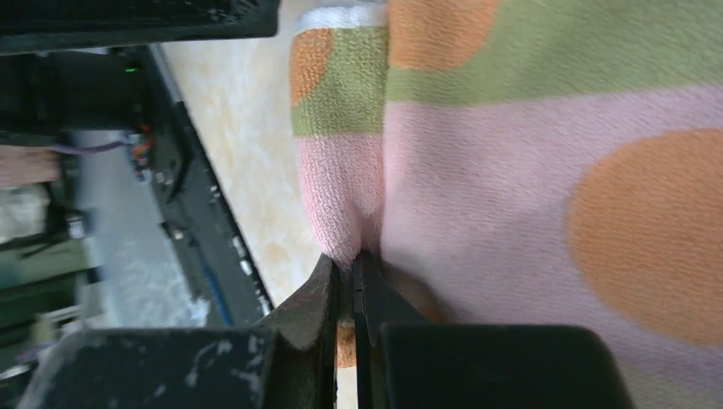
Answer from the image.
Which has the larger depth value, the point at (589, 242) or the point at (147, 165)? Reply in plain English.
That would be the point at (147, 165).
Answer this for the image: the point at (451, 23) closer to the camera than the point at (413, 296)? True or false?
true
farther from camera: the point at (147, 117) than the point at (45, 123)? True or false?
true
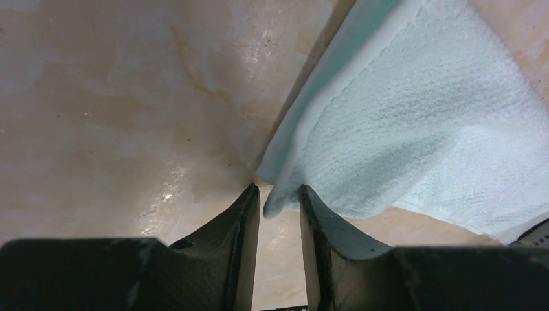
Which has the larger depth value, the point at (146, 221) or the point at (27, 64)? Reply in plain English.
That would be the point at (146, 221).
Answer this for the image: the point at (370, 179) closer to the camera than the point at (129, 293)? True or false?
false
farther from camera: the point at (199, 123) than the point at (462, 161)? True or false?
false
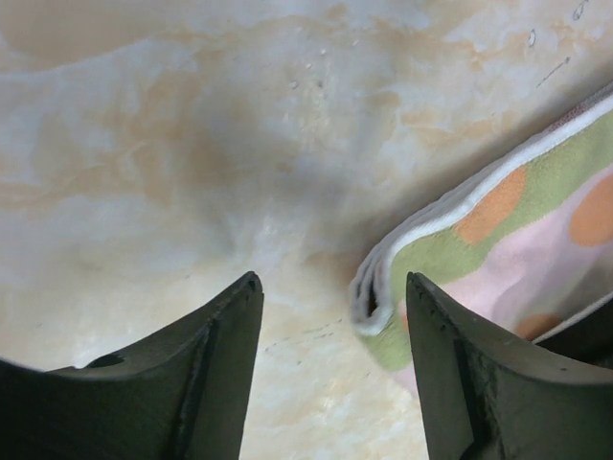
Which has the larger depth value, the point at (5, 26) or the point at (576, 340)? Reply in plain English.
That would be the point at (576, 340).
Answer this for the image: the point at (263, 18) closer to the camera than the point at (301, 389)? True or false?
true
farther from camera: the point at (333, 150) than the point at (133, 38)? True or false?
true
